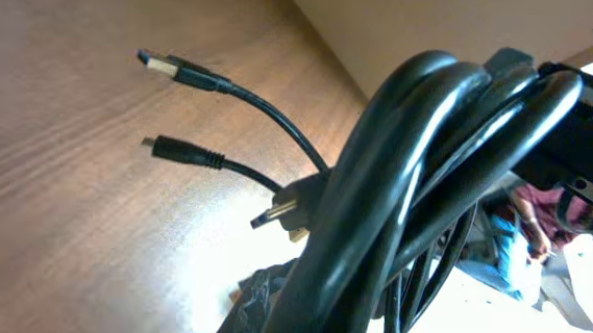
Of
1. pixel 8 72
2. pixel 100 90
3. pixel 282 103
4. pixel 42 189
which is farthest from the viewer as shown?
pixel 282 103

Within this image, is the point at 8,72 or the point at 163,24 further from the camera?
the point at 163,24

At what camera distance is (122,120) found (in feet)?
1.28

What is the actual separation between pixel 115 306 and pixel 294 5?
2.428 ft

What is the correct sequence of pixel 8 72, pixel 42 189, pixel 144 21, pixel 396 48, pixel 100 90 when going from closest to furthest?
pixel 42 189, pixel 8 72, pixel 100 90, pixel 144 21, pixel 396 48

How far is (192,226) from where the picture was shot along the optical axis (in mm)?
399

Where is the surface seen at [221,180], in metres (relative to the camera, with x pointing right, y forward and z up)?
(-0.101, 0.455, -0.019)

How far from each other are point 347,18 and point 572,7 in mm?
435

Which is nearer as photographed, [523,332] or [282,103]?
[523,332]

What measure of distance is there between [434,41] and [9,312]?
0.83m

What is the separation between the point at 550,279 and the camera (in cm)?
274.4

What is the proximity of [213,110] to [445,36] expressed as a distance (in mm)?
556

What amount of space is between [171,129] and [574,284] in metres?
3.39

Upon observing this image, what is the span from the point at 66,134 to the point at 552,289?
3.48m

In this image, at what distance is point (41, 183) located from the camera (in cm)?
30.9

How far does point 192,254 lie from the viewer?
0.39m

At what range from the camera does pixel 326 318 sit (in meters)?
0.05

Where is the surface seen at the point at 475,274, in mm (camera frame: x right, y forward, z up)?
(1333, 2504, -803)

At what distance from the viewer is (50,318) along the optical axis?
0.904 feet

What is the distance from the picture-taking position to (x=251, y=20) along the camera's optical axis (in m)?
0.66

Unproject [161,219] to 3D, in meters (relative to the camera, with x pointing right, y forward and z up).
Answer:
(-0.152, 0.376, -0.059)

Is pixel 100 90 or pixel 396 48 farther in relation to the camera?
pixel 396 48

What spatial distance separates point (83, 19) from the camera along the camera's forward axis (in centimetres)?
40.8
